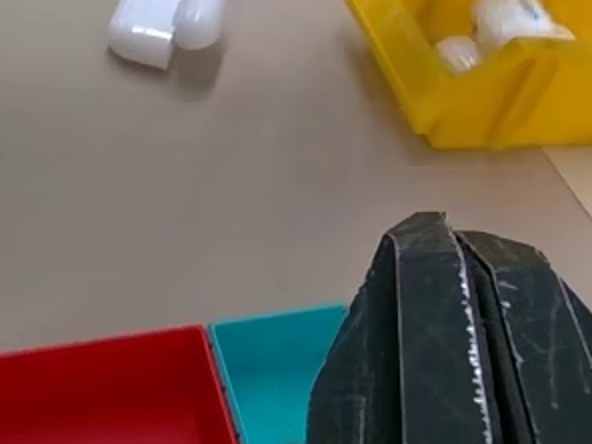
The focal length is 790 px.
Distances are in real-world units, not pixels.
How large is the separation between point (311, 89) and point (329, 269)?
119 millimetres

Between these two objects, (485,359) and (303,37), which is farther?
(303,37)

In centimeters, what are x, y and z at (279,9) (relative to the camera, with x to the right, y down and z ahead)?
(-0.9, -12.2, 45.4)

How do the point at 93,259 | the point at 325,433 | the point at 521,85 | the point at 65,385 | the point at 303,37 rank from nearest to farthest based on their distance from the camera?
the point at 325,433 → the point at 65,385 → the point at 93,259 → the point at 521,85 → the point at 303,37

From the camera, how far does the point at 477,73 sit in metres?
0.371

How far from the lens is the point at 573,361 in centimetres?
6.5

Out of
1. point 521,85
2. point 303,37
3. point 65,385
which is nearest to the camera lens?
point 65,385

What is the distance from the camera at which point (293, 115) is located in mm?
397

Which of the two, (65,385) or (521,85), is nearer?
(65,385)

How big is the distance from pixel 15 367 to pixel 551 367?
21.0 cm

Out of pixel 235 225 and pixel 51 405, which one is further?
pixel 235 225

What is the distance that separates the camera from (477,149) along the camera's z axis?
0.414 meters

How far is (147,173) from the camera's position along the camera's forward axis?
349 millimetres

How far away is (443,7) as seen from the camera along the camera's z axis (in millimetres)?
460

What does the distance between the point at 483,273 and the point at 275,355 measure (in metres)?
0.216

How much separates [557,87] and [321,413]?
358mm

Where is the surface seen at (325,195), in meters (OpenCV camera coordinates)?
(0.014, -0.012, 0.365)

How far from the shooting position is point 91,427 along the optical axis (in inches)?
10.33

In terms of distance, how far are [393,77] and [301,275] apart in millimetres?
132

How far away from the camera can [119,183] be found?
1.121ft

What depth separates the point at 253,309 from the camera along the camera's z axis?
0.311 m

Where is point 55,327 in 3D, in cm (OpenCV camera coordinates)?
(-8.2, 3.6, 28.6)

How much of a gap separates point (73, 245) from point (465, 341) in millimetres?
266
